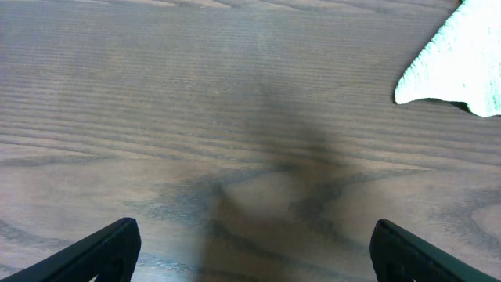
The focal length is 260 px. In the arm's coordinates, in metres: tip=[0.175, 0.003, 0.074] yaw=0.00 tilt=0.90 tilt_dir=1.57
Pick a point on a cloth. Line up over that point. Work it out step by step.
Cloth: pixel (463, 70)
Where the gripper would land: (248, 245)
Offset right in the image ≈ 0.201 m
Offset up in the image ≈ 0.156 m
Image right, in the arm's axes = (cos(yaw), sin(yaw)) = (cos(0.00), sin(0.00)) = (1.000, 0.000)
Image up, in the arm's axes = (-sin(yaw), cos(yaw)) = (0.000, 1.000)
Move = offset right × image right + offset up × image up = 0.201 × (1.000, 0.000) + 0.156 × (0.000, 1.000) = (0.201, 0.156) m
Target = tip + move = (0.175, 0.003) + (0.201, 0.156) = (0.376, 0.159) m
Distance to move = √(0.201² + 0.156²) = 0.254 m
Lined up before moving (within 0.02 m)? 0.254 ≥ 0.02, so no
